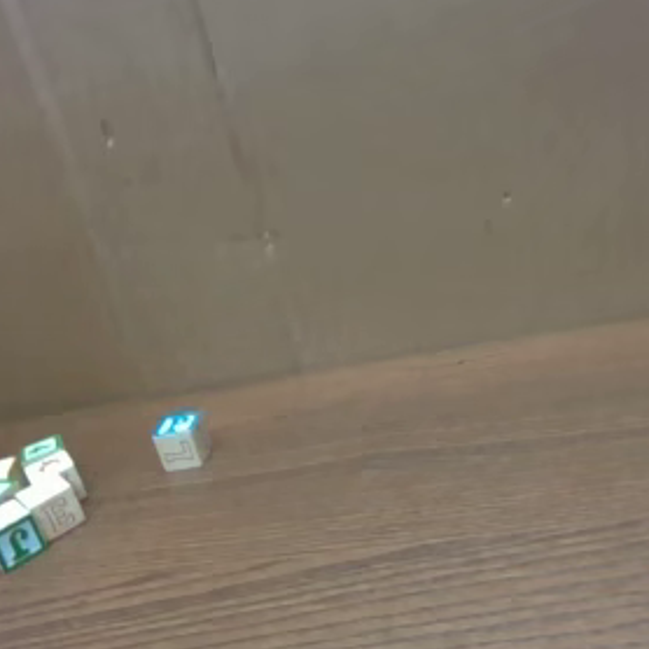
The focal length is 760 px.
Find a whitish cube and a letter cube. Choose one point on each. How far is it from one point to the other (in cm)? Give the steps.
Whitish cube: at (47, 496), depth ~ 49.4 cm
Letter cube: at (5, 528), depth ~ 47.4 cm
Offset across the image ~ 2.5 cm
Depth offset = 49.4 - 47.4 = 2.0 cm
Total distance = sqrt(offset across the image**2 + depth offset**2) = sqrt(2.5**2 + 2.0**2) = 3.2 cm
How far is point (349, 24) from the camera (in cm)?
53.3
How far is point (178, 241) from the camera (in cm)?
62.5
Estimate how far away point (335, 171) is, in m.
0.581
